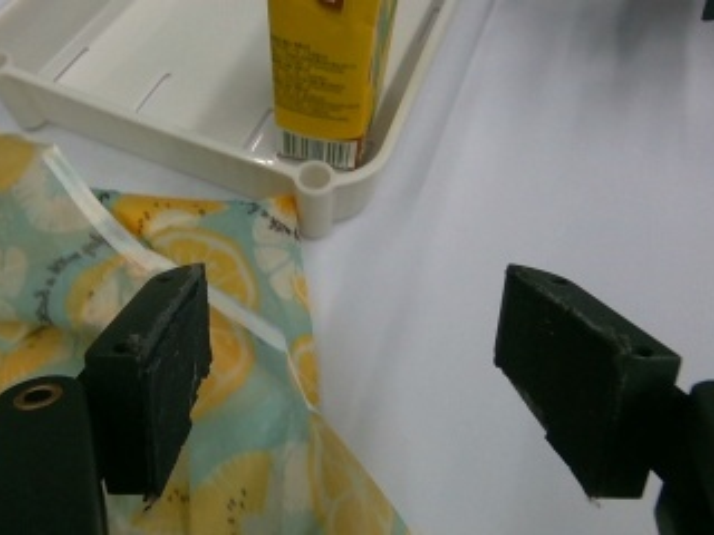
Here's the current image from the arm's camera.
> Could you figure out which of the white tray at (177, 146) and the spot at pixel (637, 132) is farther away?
The spot at pixel (637, 132) is the more distant one.
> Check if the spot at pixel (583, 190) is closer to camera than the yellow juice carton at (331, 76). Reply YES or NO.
NO
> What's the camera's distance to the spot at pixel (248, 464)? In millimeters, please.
Somewhere near 129 millimeters.
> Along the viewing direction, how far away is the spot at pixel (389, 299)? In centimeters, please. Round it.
That's 21 centimeters.
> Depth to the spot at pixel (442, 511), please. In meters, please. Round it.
0.18 meters or so.
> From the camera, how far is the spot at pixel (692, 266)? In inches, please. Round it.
Roughly 9 inches from the viewpoint.
